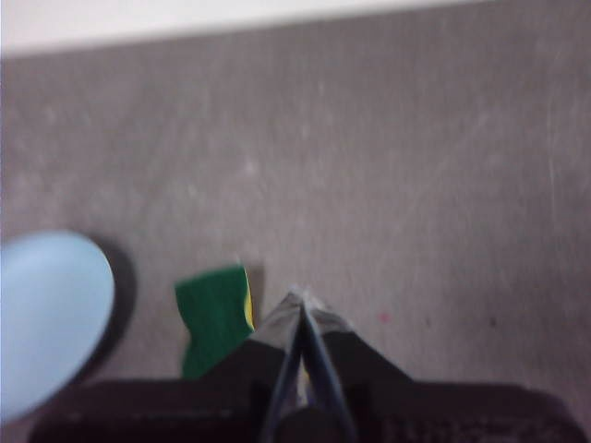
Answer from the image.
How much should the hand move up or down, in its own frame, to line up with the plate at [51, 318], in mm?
Down by 175 mm

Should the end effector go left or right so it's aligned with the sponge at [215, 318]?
Left

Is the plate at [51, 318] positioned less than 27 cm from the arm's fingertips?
Nope

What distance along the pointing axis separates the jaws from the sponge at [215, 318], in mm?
194 mm

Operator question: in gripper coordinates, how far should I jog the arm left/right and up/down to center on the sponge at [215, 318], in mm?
Left by 76 mm, down by 140 mm

